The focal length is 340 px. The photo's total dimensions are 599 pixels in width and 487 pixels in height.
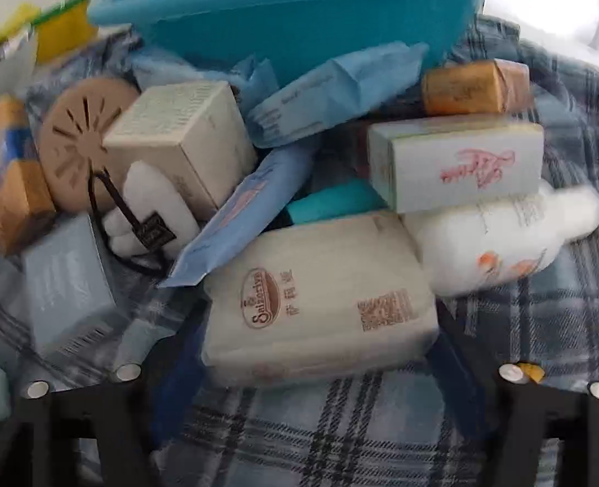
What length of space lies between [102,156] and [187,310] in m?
0.103

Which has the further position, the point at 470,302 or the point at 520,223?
the point at 470,302

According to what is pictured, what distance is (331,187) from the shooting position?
154 millimetres

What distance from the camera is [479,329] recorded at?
0.116m

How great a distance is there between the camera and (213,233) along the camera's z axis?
119 mm

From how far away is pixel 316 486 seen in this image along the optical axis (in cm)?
9.2

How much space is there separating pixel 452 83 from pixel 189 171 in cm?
10.9

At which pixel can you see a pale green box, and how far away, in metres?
(454, 162), 0.089 metres

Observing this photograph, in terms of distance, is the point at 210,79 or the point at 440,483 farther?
the point at 210,79

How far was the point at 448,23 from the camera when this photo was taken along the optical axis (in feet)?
0.491

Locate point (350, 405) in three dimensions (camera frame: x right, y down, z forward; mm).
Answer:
(17, 56, 107)

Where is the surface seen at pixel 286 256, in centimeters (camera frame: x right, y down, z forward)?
(-0.5, 0.5, 12.2)

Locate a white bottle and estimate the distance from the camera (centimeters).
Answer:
(504, 234), 9.5 centimeters

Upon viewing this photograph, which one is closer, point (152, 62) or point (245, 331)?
point (245, 331)

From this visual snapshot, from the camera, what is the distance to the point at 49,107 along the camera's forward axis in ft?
0.743

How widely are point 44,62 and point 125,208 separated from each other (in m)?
0.572

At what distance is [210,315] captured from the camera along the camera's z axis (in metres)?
0.112

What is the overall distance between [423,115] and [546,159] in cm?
7.4

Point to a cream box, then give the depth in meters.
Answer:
(185, 138), 0.117 meters

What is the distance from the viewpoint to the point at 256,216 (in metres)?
0.123

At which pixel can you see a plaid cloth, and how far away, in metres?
[372, 455], 0.096 metres

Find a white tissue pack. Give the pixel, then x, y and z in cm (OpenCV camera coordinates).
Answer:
[317,295], at (0.6, 1.7, 10.9)
